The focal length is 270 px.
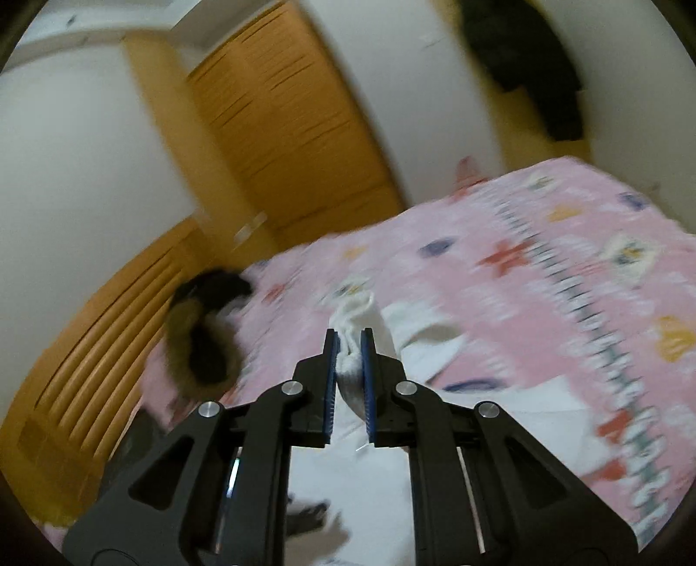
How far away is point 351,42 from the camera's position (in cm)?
135.6

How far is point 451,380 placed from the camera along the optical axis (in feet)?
1.524

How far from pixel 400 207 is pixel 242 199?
1.236 metres

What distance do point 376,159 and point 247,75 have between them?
1.146 m

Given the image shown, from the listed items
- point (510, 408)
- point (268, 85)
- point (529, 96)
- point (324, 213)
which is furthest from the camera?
point (324, 213)

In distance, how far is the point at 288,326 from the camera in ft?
2.972

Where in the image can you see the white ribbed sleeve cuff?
[355,322]

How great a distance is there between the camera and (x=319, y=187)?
6.244 ft

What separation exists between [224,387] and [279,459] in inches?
33.92

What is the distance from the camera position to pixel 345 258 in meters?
1.130

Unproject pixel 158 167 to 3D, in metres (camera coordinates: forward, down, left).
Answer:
(1.310, -0.672, 1.235)

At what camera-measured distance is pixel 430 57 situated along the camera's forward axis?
132.3cm

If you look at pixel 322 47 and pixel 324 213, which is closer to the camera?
pixel 322 47

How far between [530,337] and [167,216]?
178.5 cm

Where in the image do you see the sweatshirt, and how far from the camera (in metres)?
(435, 344), 0.556 metres

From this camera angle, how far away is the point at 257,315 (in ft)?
3.559

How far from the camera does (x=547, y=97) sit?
1060 millimetres

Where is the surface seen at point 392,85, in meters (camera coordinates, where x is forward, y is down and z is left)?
(1.512, -1.280, -0.289)

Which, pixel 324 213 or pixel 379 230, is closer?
pixel 379 230

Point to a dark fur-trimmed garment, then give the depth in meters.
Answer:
(205, 331), 0.877 meters
